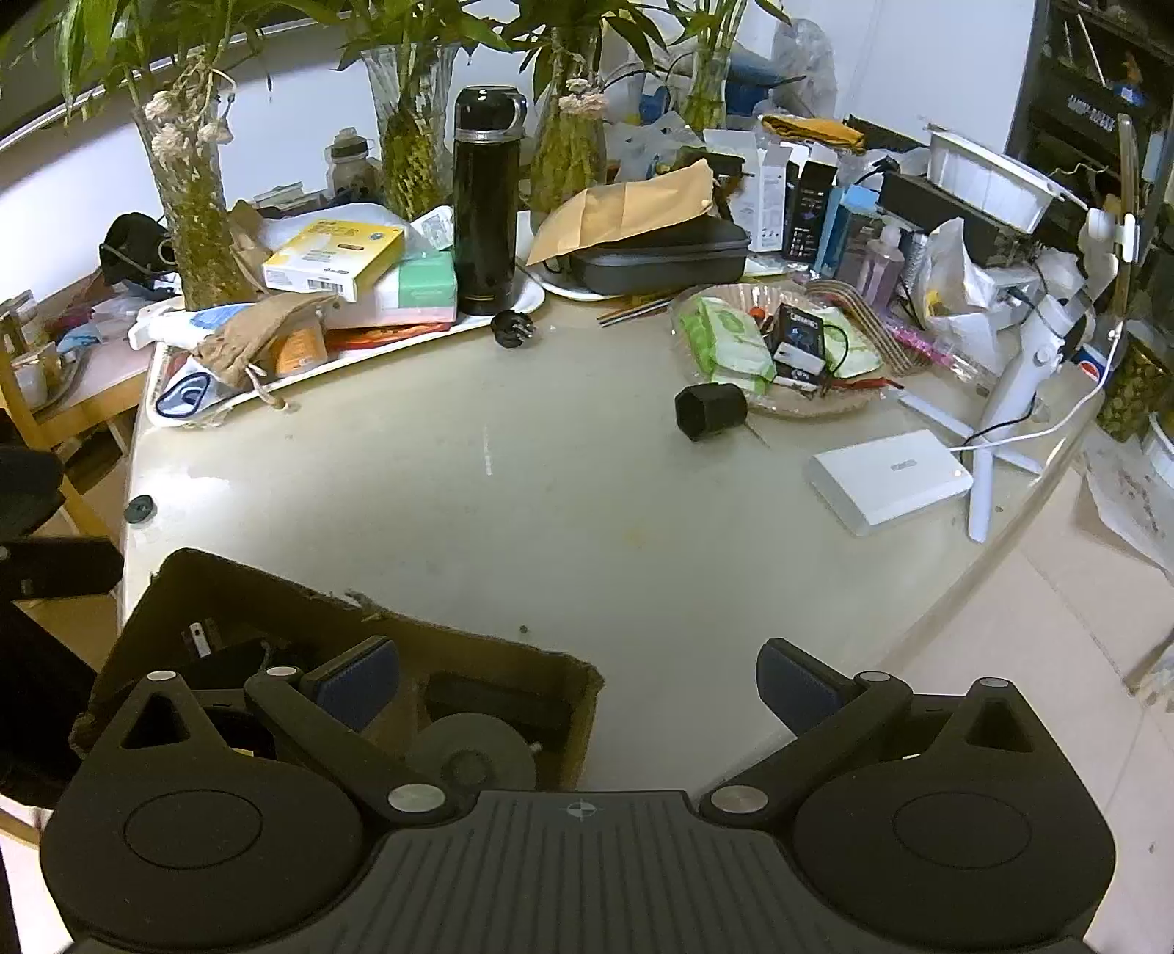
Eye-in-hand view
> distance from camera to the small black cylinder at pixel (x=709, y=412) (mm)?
around 414 mm
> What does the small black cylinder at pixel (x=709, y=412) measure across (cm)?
around 4.2 cm
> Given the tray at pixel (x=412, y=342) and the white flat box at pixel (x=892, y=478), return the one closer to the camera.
the white flat box
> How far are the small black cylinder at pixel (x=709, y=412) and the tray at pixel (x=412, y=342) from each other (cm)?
around 27.7 cm
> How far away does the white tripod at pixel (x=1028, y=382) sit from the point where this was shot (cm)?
around 36.5 cm
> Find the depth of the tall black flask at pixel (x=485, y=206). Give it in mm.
around 463 mm
